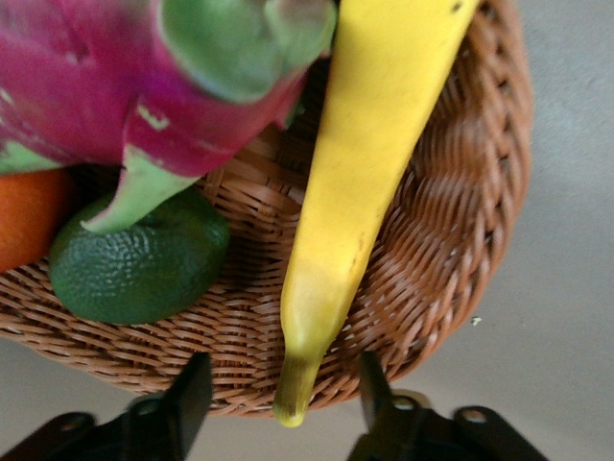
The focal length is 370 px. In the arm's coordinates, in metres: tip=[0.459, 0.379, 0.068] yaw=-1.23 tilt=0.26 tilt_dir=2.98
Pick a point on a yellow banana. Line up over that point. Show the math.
Yellow banana: pixel (395, 50)
Spot straight below the gripper: (284, 367)
Gap right in the image ≈ 0.037 m
Gap up in the image ≈ 0.124 m
Image right, in the arm's axes = (cos(yaw), sin(yaw)) = (cos(-1.23), sin(-1.23)) = (0.334, -0.942)
Image up, in the arm's axes = (-sin(yaw), cos(yaw)) = (0.942, 0.334)
Move = gap right × image right + gap up × image up = 0.037 × (0.334, -0.942) + 0.124 × (0.942, 0.334) = (0.129, 0.007) m
Goal = tip + move = (0.459, 0.379) + (0.129, 0.007) = (0.588, 0.386) m
Distance to move = √(0.129² + 0.007²) = 0.129 m
Lined up to begin with (within 0.02 m)? 0.129 ≥ 0.02, so no
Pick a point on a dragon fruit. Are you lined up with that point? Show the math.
Dragon fruit: pixel (156, 88)
Spot straight below the gripper: (284, 367)
Gap right in the image ≈ -0.020 m
Gap up in the image ≈ 0.114 m
Image right, in the arm's axes = (cos(yaw), sin(yaw)) = (cos(-1.23), sin(-1.23)) = (0.334, -0.942)
Image up, in the arm's axes = (-sin(yaw), cos(yaw)) = (0.942, 0.334)
Move = gap right × image right + gap up × image up = -0.020 × (0.334, -0.942) + 0.114 × (0.942, 0.334) = (0.101, 0.057) m
Goal = tip + move = (0.459, 0.379) + (0.101, 0.057) = (0.560, 0.436) m
Distance to move = √(0.101² + 0.057²) = 0.116 m
Lined up (within 0.02 m)? 0.116 ≥ 0.02, so no
